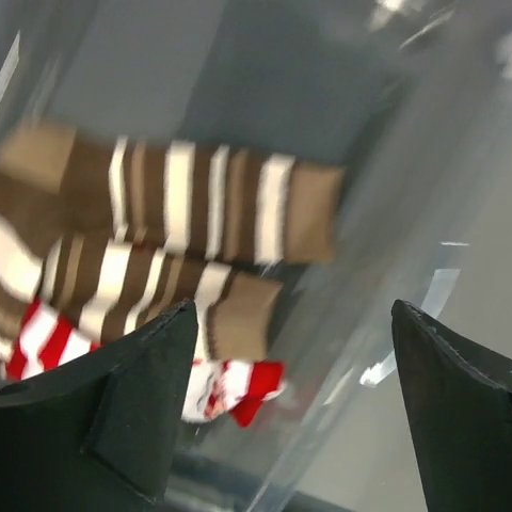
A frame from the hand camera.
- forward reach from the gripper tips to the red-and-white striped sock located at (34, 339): 4.1 cm
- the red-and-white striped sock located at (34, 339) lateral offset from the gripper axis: Left 15.9 cm
